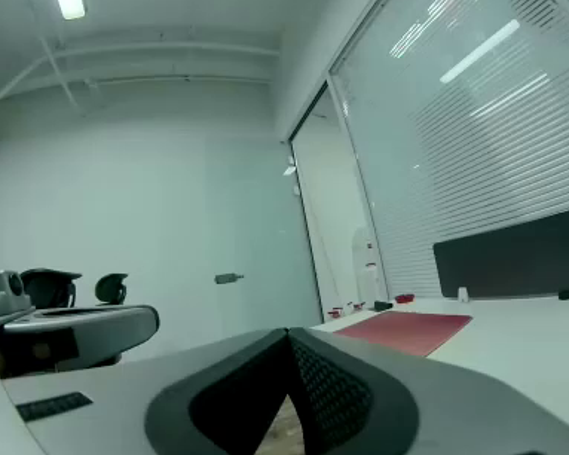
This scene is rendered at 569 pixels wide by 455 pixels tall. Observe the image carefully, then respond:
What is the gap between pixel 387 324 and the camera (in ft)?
2.459

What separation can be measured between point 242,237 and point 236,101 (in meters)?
1.575

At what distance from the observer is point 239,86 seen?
238.5 cm

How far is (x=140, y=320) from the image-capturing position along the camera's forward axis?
5.79 inches

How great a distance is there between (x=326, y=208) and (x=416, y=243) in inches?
64.07

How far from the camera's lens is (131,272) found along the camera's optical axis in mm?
1631

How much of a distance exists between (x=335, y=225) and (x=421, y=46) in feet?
6.553

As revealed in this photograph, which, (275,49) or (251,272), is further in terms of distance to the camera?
(275,49)

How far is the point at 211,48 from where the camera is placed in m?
1.995

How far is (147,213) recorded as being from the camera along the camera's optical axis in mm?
1765

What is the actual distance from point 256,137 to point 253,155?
230mm

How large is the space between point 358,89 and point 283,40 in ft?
5.268

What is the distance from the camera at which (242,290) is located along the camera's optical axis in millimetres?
1842

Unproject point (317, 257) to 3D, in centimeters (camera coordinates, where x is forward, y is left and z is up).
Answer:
(212.4, -31.2, -29.5)

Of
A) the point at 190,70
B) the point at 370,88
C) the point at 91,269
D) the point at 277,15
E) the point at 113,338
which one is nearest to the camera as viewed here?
the point at 113,338

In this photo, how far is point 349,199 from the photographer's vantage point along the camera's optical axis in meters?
2.738

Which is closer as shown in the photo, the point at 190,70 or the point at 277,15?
the point at 277,15

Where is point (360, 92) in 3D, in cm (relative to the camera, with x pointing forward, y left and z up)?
(121.1, -47.0, 83.8)

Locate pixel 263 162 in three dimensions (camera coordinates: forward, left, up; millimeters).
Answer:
(2180, 212, 648)

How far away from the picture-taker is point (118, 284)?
1.150 m

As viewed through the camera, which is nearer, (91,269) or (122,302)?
(122,302)

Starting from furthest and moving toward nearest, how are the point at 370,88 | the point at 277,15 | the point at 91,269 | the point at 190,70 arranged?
the point at 190,70 > the point at 277,15 > the point at 91,269 > the point at 370,88

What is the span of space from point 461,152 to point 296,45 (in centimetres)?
193.6
